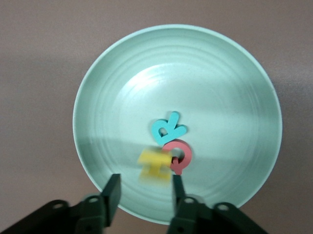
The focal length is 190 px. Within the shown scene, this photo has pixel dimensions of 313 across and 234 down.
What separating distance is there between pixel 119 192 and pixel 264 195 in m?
0.161

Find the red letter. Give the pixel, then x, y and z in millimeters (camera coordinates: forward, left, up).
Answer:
(178, 156), at (205, -22, -40)

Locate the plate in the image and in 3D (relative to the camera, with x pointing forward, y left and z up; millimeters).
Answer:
(220, 87), at (186, -61, 31)

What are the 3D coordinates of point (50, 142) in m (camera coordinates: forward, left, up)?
(0.231, 0.132, -0.029)

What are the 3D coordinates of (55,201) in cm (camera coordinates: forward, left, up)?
(11.7, 6.4, -5.2)

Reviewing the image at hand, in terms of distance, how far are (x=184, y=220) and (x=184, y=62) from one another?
0.141 meters

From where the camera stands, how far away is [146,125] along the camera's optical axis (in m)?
0.205

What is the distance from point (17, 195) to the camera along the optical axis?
0.254 meters

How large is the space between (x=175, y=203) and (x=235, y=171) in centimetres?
9.7

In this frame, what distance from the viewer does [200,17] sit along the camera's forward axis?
18.1 cm

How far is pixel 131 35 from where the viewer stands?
167 mm

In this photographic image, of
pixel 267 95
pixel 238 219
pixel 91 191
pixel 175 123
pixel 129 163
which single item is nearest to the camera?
pixel 238 219

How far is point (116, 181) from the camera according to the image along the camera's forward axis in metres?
0.149

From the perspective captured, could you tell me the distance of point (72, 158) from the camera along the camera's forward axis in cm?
23.1

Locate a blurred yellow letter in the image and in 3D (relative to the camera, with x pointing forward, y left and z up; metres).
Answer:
(155, 164), at (0.203, 0.002, -0.049)

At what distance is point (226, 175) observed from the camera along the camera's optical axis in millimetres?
199

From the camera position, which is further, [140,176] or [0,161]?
[0,161]

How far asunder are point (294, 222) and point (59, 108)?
297 millimetres

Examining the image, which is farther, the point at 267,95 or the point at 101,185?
the point at 101,185

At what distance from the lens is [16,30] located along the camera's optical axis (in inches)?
8.19

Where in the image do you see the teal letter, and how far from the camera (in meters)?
(167, 129), 0.197 meters
